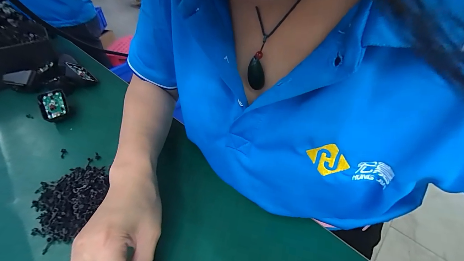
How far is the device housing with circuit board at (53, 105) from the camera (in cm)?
40.8
